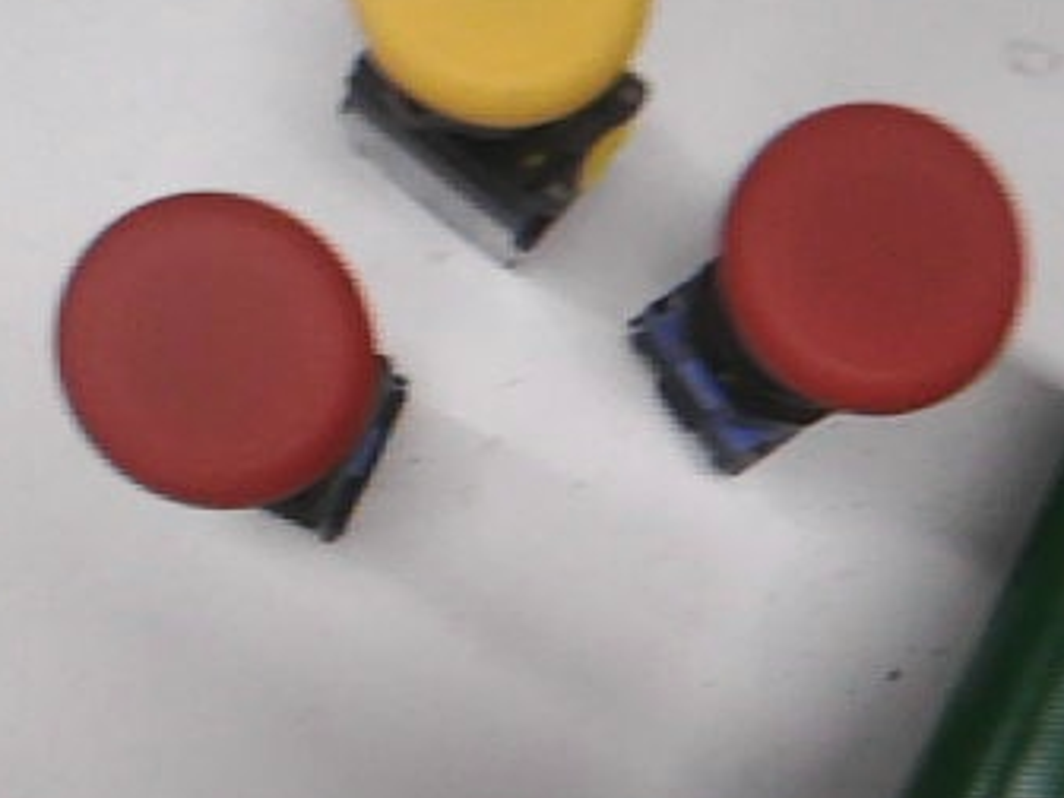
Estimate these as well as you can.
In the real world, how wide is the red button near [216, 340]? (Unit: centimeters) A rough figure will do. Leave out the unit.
4
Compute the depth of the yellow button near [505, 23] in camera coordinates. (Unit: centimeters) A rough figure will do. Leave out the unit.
19
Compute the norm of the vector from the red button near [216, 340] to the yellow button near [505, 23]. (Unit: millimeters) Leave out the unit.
52
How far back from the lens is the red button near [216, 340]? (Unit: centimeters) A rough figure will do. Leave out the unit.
19
